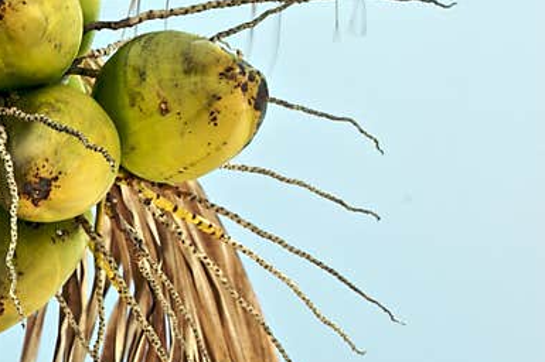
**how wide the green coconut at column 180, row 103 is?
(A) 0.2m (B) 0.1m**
A

